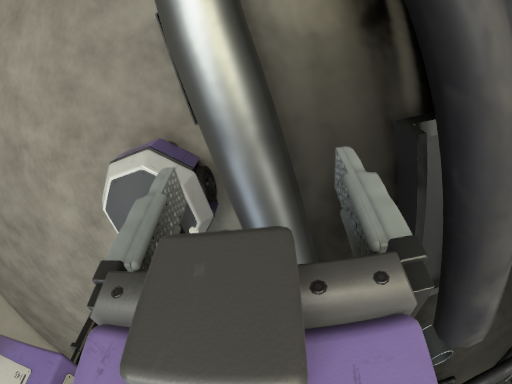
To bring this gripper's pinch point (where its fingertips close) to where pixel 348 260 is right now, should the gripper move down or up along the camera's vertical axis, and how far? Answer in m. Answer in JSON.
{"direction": "down", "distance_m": 0.029}

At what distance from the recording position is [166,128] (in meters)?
1.095

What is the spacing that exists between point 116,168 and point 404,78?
102.7 cm

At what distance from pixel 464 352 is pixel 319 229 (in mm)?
681

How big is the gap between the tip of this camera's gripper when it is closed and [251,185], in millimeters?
32

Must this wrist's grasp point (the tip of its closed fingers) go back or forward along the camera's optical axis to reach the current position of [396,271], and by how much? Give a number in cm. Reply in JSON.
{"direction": "back", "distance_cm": 9.4}

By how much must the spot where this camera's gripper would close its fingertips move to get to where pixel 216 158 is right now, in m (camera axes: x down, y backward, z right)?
(-0.015, -0.031, -0.029)

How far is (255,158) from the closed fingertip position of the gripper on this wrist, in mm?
25

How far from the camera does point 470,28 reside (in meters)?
0.085

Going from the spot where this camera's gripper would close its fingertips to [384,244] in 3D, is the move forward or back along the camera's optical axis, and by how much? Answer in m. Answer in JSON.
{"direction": "back", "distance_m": 0.073}

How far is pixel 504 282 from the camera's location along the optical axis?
138 millimetres

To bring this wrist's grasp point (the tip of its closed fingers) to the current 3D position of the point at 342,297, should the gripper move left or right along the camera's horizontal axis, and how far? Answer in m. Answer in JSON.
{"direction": "right", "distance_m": 0.022}

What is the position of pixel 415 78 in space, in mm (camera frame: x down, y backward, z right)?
(-103, -195, 145)

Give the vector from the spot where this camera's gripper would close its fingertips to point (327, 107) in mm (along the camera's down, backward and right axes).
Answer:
(-63, -57, 62)

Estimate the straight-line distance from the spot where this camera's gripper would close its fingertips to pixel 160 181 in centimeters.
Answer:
5.6

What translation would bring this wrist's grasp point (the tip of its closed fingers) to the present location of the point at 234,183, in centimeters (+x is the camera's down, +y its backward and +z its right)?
(0.3, -3.4, -1.6)

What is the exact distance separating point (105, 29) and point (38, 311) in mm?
3071

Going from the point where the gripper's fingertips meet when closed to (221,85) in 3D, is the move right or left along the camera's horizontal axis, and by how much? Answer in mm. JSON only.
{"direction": "left", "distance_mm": 22}

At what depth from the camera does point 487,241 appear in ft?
0.420

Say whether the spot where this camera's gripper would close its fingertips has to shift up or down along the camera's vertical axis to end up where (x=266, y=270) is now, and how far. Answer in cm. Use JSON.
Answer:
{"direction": "down", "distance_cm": 2.4}
